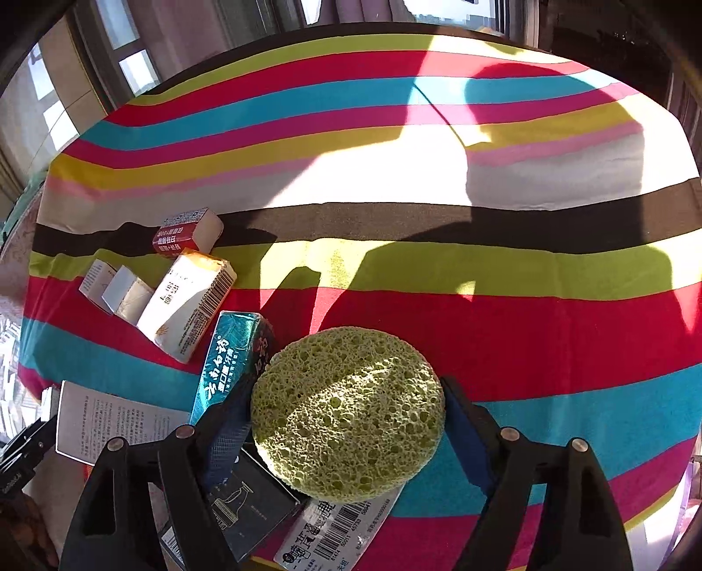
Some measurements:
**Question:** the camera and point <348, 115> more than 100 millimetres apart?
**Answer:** Yes

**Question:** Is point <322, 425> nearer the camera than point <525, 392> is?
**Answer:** Yes

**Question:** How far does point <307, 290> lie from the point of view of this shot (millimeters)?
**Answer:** ~177 millimetres

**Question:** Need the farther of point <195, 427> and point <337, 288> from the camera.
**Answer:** Point <337, 288>

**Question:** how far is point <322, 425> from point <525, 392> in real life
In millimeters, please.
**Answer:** ~115 millimetres

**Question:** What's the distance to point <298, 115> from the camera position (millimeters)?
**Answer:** ~289 millimetres

